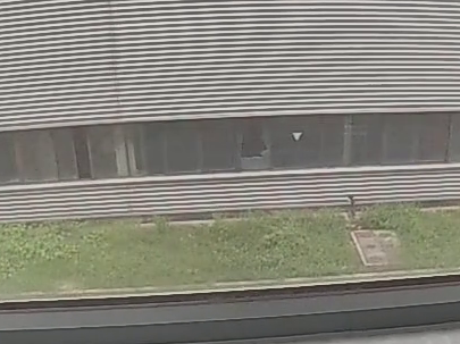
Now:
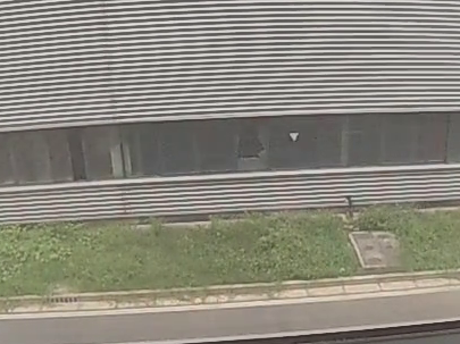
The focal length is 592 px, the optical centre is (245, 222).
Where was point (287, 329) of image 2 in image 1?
[288, 282]
